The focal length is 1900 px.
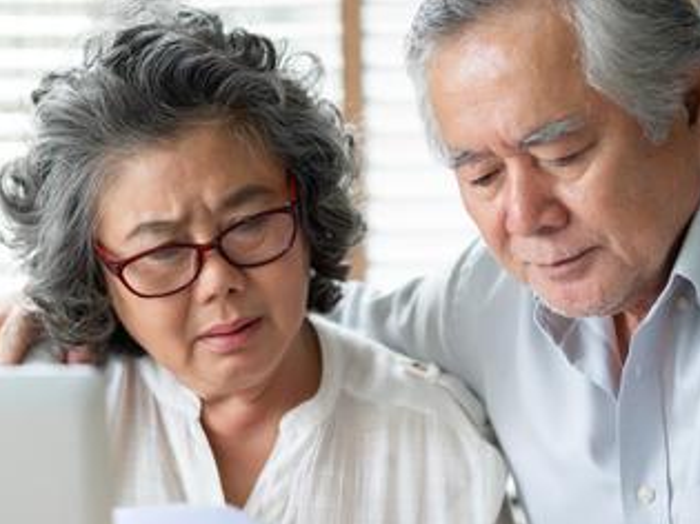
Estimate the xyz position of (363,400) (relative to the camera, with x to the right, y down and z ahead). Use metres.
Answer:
(0.02, 0.17, 2.29)

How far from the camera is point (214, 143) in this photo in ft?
7.26

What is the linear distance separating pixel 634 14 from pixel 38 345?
86cm

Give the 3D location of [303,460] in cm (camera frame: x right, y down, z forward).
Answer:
(-6, 24, 225)

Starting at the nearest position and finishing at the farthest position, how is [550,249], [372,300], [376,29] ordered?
[550,249] → [372,300] → [376,29]

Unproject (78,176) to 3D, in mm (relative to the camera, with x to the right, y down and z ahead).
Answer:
(-317, -100, 2239)

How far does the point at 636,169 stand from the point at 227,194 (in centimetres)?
47

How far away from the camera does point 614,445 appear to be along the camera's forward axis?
2220mm

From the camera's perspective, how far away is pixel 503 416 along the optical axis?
2.32 metres

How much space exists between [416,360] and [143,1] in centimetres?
57

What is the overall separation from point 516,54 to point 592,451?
0.49m

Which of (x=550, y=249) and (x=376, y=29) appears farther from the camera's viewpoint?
(x=376, y=29)

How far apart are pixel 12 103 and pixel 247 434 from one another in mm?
1362

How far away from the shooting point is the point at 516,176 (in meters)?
2.09

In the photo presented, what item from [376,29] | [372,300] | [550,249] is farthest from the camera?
[376,29]

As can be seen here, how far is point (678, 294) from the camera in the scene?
2150mm

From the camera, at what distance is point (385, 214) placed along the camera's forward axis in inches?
138

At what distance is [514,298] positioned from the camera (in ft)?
7.80

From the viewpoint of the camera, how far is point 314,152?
232 cm

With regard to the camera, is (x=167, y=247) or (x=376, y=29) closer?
(x=167, y=247)

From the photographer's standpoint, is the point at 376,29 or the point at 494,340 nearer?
the point at 494,340

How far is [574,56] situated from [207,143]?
0.44 meters

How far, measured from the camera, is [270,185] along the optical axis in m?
2.23
